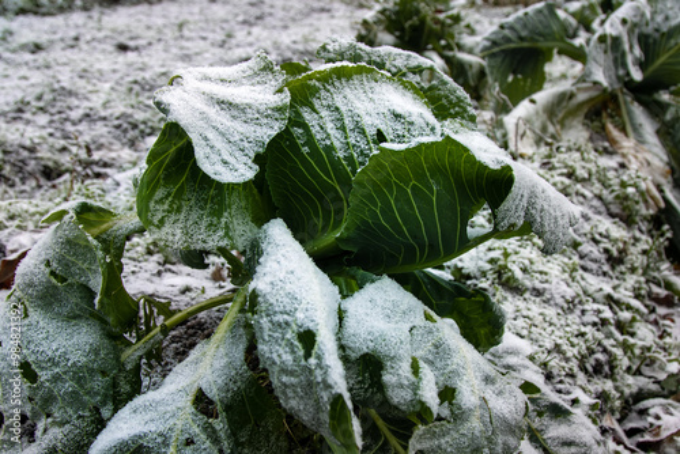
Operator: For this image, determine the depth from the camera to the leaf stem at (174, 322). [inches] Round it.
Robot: 32in
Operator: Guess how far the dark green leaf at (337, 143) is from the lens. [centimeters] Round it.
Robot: 75cm
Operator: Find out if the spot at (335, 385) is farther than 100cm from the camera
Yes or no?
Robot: no
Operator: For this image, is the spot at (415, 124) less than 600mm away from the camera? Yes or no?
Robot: no
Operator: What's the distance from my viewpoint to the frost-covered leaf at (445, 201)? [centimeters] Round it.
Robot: 74cm
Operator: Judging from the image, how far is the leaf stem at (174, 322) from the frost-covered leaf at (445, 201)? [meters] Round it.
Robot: 0.33m
